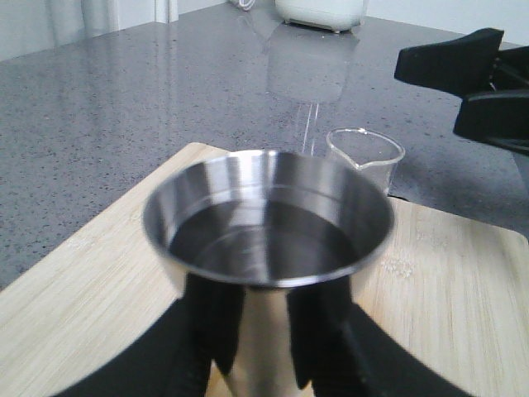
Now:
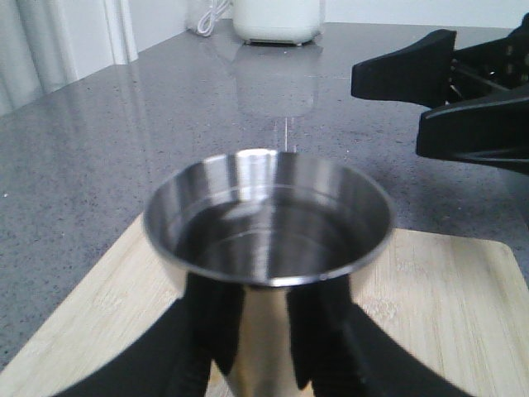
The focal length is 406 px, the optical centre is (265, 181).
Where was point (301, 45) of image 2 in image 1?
[339, 32]
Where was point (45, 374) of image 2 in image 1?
[84, 268]
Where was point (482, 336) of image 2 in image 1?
[491, 305]
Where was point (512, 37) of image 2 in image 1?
moved
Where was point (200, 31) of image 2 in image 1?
[241, 4]
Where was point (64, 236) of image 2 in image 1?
[101, 163]
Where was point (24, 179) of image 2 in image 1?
[65, 108]
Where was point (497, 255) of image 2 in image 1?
[513, 242]
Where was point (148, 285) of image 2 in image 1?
hidden
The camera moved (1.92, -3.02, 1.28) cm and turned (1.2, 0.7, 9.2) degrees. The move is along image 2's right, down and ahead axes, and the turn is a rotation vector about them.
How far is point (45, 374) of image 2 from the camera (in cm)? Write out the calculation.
In image 1: (84, 268)
Lens distortion: small
Without the rotation = (84, 268) rotated by (-1.2, -0.7, -9.2) degrees = (94, 306)
Shift in y = 306 - 374 = -68 px
Pixels from centre = 306 - 181 = 125 px
Depth = (focal length * move down - pixels from centre * move ahead) / shift = (406 * (-3.02) - 125 * 1.28) / (-68) = (-1226.12 - 160) / (-68) = -1386.12 / (-68) = 20.4 cm
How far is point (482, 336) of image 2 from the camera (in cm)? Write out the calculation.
In image 1: (491, 305)
Lens distortion: small
Without the rotation = (491, 305) rotated by (-1.2, -0.7, -9.2) degrees = (503, 276)
Shift in y = 276 - 336 = -60 px
Pixels from centre = 276 - 181 = 95 px
Depth = (focal length * move down - pixels from centre * move ahead) / shift = (406 * (-3.02) - 95 * 1.28) / (-60) = (-1226.12 - 121.6) / (-60) = -1347.72 / (-60) = 22.5 cm
